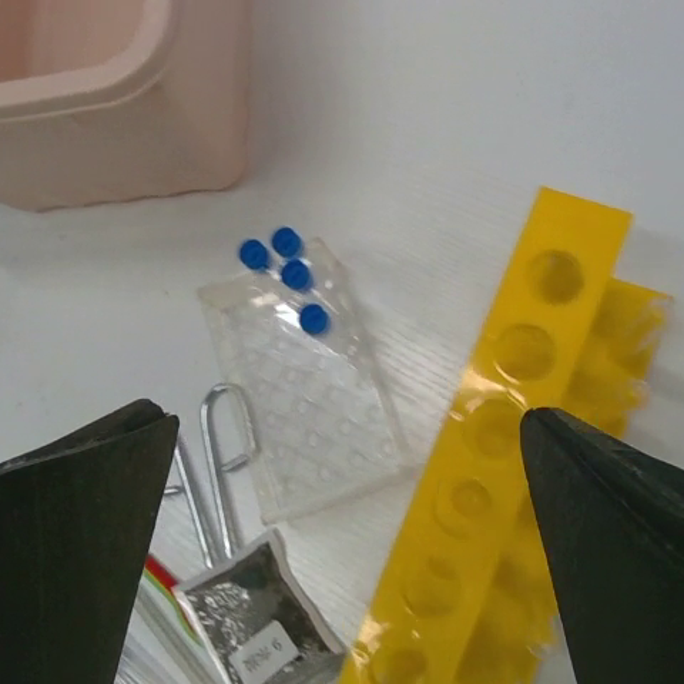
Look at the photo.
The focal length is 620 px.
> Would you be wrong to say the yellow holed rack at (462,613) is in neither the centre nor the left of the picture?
No
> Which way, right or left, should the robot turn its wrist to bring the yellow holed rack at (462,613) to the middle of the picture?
Right
